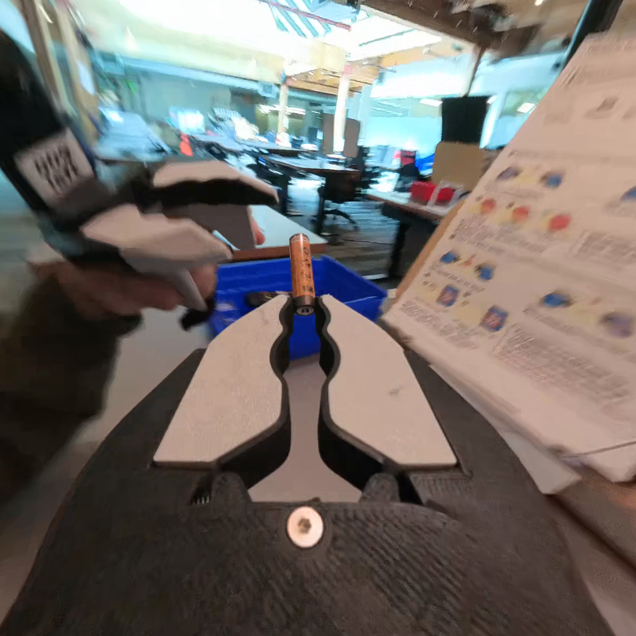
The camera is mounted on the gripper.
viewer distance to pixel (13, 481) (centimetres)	25
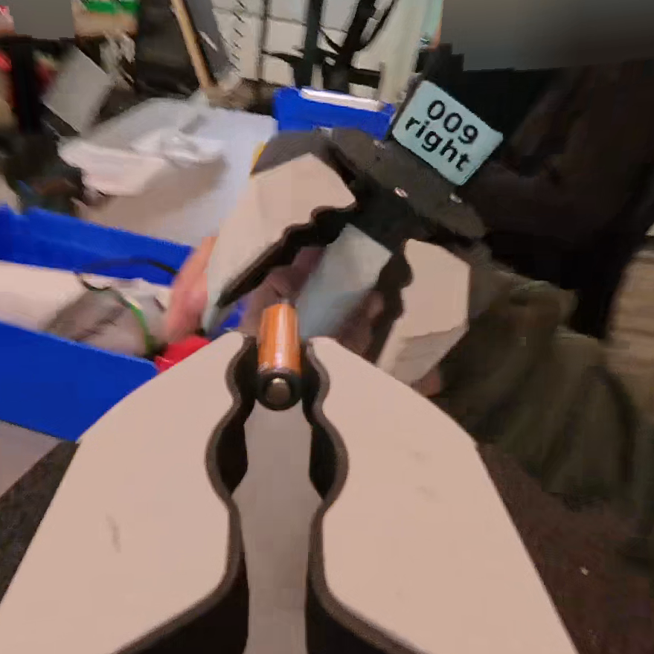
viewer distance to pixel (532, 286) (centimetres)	36
